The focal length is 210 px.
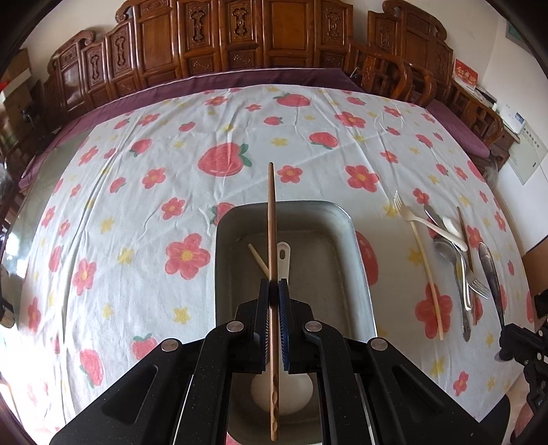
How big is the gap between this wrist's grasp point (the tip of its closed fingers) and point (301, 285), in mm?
84

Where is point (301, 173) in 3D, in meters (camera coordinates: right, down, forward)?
(0.039, -0.084, 0.286)

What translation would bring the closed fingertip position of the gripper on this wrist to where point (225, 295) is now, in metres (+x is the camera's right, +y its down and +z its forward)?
(-0.043, 0.022, 0.049)

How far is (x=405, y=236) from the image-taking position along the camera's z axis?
0.24 metres

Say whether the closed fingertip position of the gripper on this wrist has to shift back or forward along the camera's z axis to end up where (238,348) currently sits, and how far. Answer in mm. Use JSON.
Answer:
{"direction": "back", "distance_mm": 59}

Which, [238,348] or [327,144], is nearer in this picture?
[238,348]

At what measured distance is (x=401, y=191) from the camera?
0.28 m

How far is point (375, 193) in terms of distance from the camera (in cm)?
27.3

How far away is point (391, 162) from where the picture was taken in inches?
12.23

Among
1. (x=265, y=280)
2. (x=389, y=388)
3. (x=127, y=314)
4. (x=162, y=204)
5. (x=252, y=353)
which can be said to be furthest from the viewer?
(x=162, y=204)

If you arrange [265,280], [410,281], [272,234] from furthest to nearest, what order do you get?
[410,281] > [272,234] > [265,280]

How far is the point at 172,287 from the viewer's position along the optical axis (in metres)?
0.20

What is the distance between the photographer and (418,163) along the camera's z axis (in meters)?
0.32

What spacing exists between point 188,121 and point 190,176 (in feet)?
0.57

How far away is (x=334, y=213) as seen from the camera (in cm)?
19.8

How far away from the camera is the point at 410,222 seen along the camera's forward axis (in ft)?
0.82

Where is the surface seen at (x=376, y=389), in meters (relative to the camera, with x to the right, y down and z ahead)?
(0.033, 0.050, 0.048)

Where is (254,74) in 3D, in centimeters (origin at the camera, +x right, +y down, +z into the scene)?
(-8.8, -73.8, 77.3)

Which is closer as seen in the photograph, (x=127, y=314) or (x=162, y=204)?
(x=127, y=314)

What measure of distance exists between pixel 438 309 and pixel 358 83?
3.329ft

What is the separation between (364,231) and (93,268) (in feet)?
1.19

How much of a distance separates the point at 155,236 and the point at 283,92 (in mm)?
431

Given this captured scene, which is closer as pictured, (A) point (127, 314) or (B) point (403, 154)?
(A) point (127, 314)

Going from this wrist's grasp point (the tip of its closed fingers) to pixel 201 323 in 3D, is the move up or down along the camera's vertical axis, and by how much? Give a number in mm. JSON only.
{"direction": "down", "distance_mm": 55}

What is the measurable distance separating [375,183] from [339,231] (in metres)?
0.14

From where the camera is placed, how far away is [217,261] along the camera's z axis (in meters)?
0.16

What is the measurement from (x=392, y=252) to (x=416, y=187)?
0.15 metres
